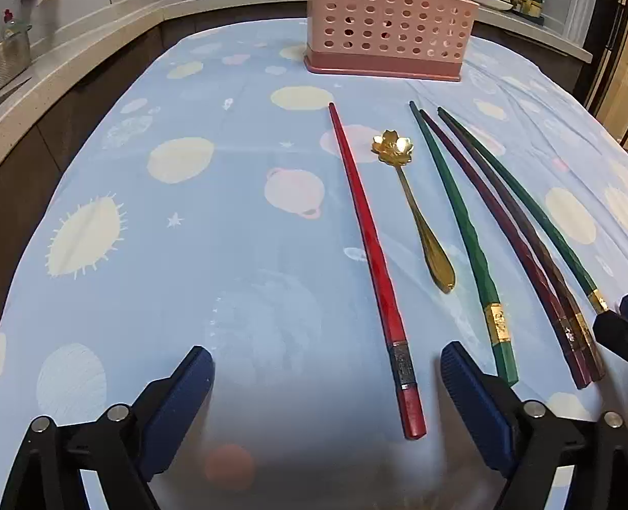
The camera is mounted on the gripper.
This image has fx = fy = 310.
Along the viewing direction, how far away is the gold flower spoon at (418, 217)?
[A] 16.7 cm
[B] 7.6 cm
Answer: [A]
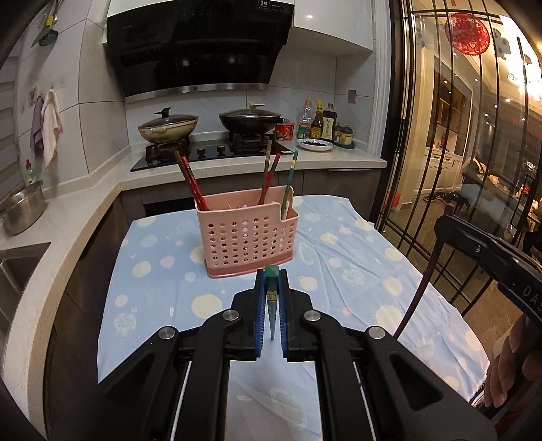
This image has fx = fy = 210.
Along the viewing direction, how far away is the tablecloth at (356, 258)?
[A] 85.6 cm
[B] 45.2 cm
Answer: [B]
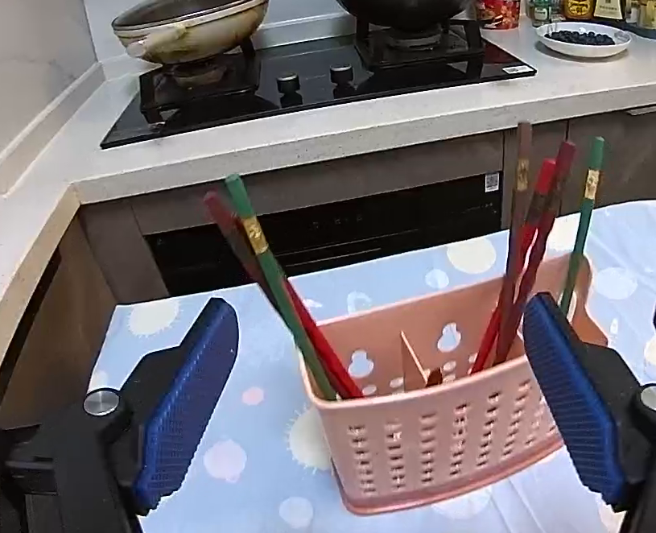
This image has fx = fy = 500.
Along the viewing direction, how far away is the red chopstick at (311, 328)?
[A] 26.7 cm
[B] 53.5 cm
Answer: [A]
